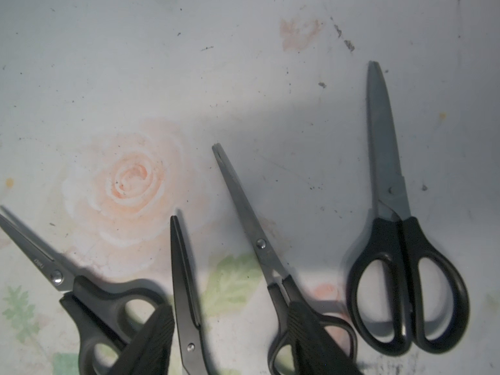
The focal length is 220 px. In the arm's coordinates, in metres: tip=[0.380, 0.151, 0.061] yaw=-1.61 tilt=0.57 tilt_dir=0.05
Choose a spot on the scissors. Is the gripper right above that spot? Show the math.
Scissors: at (400, 244)
Going straight down, the gripper lands at: (228, 276)
Error right in the picture: about 0.107 m
Error up in the picture: about 0.021 m
Picture right, in the arm's axes = (cos(yaw), sin(yaw)) = (cos(-1.61), sin(-1.61)) = (-0.039, -0.999)
Picture up, in the arm's axes = (-sin(yaw), cos(yaw)) = (0.999, -0.039)
Move = error right * picture right + error up * picture up = 0.107 * (-0.039, -0.999) + 0.021 * (0.999, -0.039) = (0.017, -0.108) m
Goal = tip + move = (0.380, 0.151) + (0.017, -0.108) = (0.397, 0.043) m
Length of the move = sqrt(0.017^2 + (-0.108)^2) = 0.109 m
Lined up (within 0.02 m)? 0.109 >= 0.02, so no
